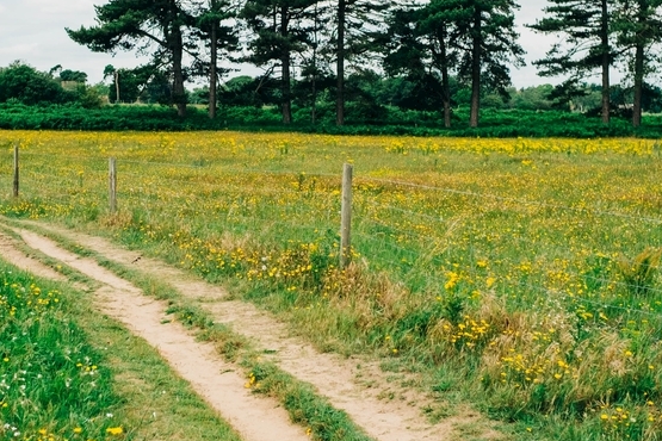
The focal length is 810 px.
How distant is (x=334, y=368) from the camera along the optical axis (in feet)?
26.9

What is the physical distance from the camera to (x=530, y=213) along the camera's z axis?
1775 centimetres

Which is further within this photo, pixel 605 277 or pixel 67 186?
pixel 67 186

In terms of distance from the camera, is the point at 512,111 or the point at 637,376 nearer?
the point at 637,376

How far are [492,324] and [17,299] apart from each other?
5644mm

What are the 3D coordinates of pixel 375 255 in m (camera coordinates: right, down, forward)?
(0.62, 0.50, 11.58)

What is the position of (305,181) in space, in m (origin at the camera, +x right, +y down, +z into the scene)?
(-0.72, -1.10, 22.99)

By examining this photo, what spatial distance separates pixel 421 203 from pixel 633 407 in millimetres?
12613

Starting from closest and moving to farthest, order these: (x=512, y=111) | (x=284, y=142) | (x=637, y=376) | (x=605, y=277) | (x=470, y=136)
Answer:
(x=637, y=376), (x=605, y=277), (x=284, y=142), (x=470, y=136), (x=512, y=111)

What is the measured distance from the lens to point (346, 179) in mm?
10583

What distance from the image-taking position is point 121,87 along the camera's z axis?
63.8m

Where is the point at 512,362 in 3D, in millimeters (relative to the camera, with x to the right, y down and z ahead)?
(1613, 1272, 7410)

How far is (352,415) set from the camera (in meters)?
7.13

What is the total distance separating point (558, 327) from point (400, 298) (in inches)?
76.2

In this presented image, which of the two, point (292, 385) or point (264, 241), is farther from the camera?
point (264, 241)

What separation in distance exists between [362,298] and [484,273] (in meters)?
2.15

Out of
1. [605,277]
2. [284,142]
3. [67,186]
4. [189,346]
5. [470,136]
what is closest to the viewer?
[189,346]

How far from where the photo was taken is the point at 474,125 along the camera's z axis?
6339 cm

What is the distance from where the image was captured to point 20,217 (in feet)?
60.1

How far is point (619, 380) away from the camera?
6992 millimetres

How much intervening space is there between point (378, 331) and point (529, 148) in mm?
34503

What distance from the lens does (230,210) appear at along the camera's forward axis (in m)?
16.3

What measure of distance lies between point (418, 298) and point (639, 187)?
1561 cm
